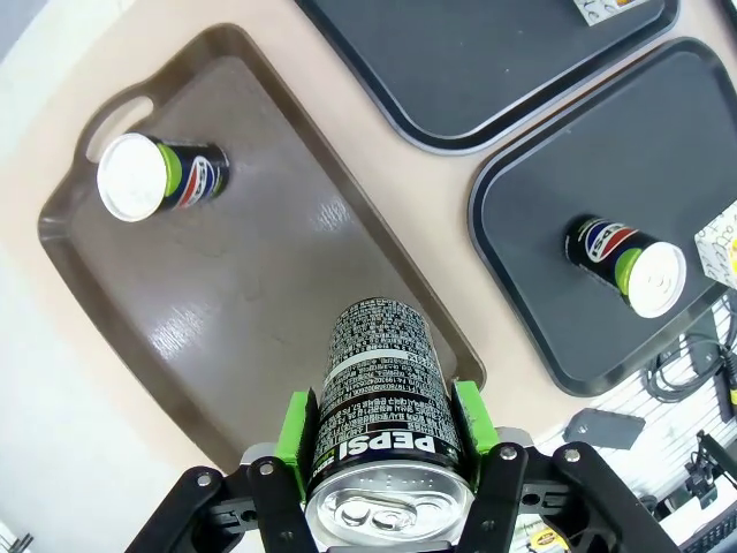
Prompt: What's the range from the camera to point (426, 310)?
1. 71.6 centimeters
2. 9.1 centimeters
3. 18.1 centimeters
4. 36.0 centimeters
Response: 4

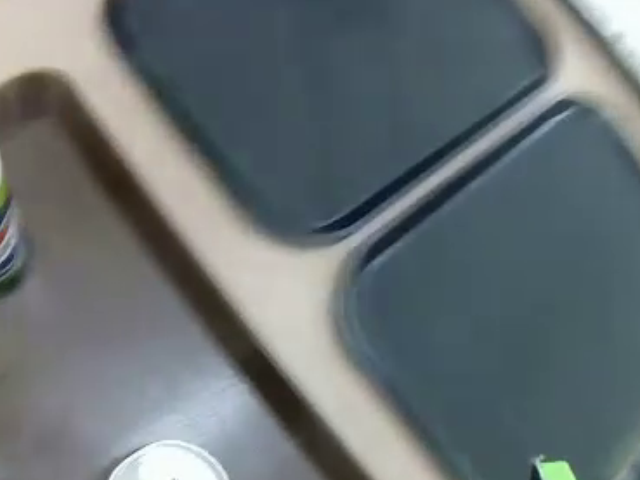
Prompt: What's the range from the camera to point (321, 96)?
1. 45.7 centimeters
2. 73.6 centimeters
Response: 1

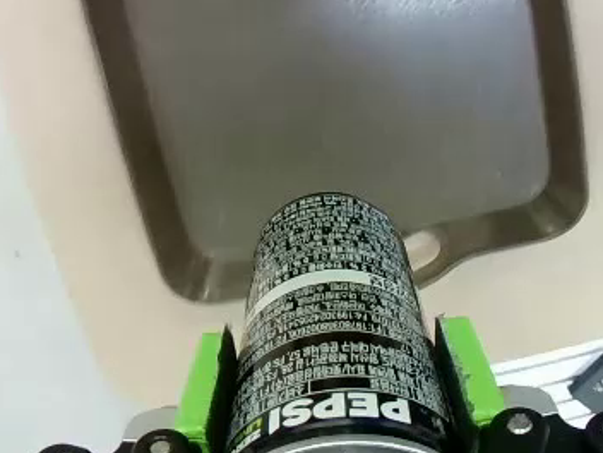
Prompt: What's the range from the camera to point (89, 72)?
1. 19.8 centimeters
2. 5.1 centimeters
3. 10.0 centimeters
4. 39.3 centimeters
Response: 4

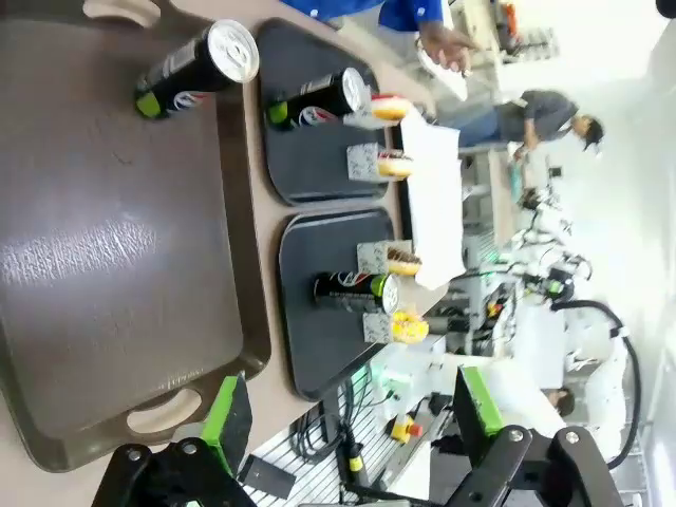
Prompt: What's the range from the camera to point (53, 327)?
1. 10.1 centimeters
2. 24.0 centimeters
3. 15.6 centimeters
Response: 2

